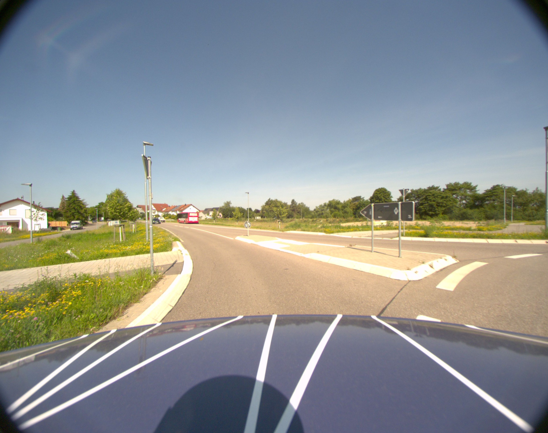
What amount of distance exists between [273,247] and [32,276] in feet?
29.8

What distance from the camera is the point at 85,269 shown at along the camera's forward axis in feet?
23.9

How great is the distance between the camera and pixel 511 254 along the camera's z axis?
8.30 metres

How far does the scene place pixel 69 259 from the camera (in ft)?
26.2

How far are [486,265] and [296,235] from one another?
1243 centimetres

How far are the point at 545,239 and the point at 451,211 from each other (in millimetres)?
67883

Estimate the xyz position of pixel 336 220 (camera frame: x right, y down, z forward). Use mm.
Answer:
(21756, 768, 68580)

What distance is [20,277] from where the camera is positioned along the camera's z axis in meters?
6.40

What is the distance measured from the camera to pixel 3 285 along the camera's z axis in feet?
18.8

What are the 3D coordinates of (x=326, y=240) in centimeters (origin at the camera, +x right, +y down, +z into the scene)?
(388, 161, 1446)

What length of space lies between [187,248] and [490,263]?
13747 mm

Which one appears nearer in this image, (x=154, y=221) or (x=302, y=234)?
(x=302, y=234)

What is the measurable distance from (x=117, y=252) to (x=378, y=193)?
8329 centimetres

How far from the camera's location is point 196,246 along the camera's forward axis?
1228 cm

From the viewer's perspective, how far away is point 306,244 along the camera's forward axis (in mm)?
12450

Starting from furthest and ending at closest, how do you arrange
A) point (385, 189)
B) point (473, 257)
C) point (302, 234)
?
point (385, 189), point (302, 234), point (473, 257)

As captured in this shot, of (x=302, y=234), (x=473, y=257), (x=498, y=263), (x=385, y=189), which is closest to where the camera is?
(x=498, y=263)

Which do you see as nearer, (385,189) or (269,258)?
(269,258)

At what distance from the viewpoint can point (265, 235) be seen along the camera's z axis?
17600mm

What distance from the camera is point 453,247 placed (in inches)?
398

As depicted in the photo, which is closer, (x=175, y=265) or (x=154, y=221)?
(x=175, y=265)

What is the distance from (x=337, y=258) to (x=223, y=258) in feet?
15.8

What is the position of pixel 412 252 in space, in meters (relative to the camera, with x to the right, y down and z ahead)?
(6.56, 1.61, 9.16)
